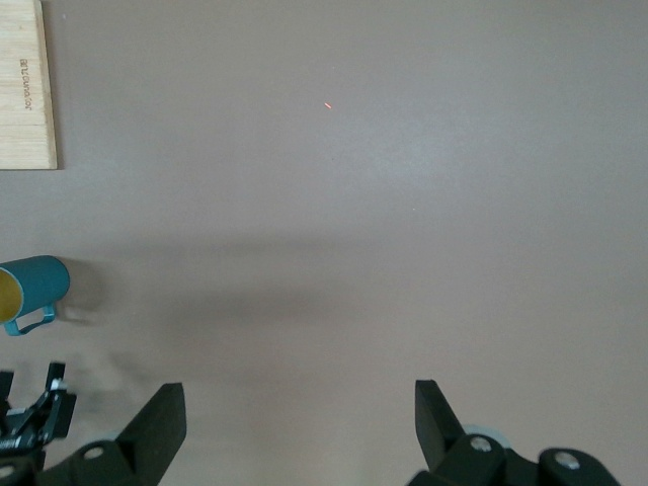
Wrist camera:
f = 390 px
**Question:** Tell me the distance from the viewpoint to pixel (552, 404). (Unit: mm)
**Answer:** 611

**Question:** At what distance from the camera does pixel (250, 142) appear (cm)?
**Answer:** 57

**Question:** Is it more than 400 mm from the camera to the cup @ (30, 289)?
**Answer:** Yes.

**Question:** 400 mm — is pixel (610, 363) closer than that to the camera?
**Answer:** No.

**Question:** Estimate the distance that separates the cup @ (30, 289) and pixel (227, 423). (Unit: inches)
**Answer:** 14

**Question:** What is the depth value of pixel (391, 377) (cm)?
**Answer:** 62

